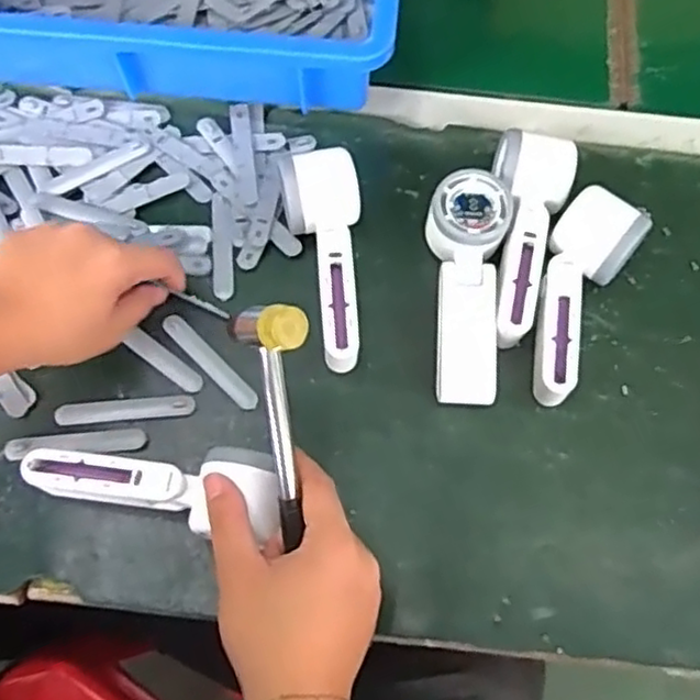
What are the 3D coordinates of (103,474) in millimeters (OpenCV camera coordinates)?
(-158, 80, 464)

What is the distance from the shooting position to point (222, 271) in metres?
0.568

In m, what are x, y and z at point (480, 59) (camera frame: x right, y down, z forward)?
(0.157, -0.348, 0.877)

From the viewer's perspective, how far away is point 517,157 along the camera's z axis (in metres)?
0.557

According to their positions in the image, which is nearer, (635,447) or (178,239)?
(635,447)

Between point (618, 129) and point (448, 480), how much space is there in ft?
1.129

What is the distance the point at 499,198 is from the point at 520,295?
76 mm

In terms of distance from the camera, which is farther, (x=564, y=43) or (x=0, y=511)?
(x=564, y=43)

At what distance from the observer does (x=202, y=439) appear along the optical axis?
515mm

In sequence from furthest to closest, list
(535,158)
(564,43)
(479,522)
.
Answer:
1. (564,43)
2. (535,158)
3. (479,522)

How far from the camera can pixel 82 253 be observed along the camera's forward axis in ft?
1.520

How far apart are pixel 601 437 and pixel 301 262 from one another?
26.0 cm

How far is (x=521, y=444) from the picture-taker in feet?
1.686

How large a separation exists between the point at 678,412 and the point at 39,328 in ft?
1.448

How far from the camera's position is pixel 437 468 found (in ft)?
1.666

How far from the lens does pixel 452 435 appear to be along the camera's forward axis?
0.517 metres

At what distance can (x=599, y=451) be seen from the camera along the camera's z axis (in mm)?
514

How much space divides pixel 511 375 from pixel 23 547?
0.360 m

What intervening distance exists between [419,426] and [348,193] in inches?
7.30

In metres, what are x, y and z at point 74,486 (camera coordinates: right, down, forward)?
(-0.175, 0.087, 0.460)

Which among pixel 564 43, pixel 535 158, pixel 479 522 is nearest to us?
pixel 479 522

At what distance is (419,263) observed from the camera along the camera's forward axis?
22.55 inches

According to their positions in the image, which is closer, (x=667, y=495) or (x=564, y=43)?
(x=667, y=495)
